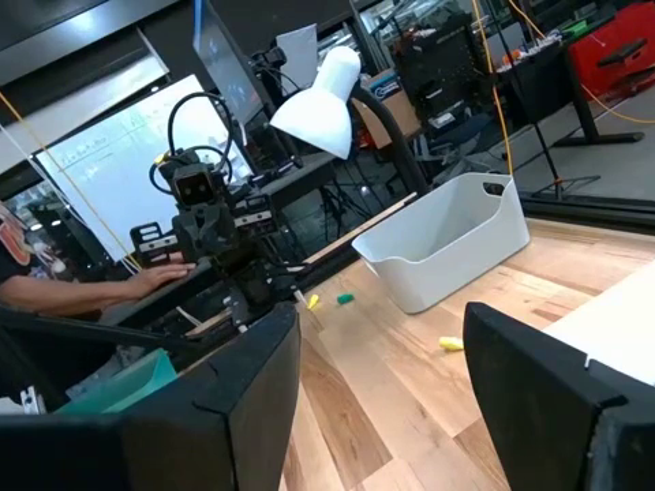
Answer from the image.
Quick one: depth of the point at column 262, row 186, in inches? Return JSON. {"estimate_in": 49.4}
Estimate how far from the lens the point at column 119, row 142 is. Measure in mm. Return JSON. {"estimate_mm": 3167}
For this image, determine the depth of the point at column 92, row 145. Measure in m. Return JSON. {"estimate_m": 3.138}
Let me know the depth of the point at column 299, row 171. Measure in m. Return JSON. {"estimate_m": 1.193}
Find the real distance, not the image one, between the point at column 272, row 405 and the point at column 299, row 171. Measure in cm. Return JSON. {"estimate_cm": 114.1}
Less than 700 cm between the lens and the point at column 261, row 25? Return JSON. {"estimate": true}
